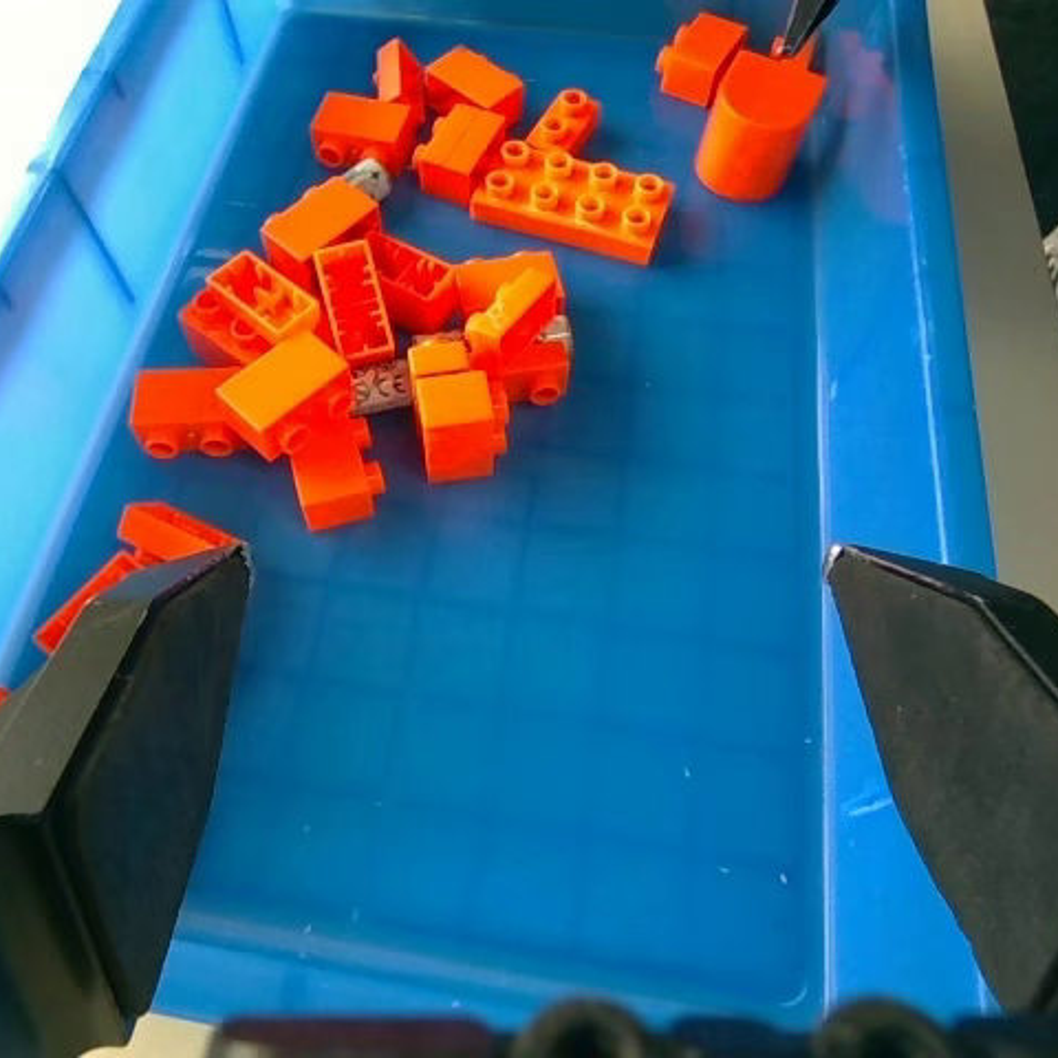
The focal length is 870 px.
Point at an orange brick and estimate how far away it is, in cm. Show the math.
Pixel: (598, 208)
Opposite edges: (487, 176), (662, 223)
Size in the image = √((662 - 487)² + (223 - 176)²) = 181 px
Actual size ≈ 5.6 cm
Depth = focal length · actual size / size in the image = 870 · 5.6 / 181 = 26.9 cm
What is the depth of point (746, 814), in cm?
19.7
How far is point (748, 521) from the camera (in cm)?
23.0
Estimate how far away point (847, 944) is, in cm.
17.8
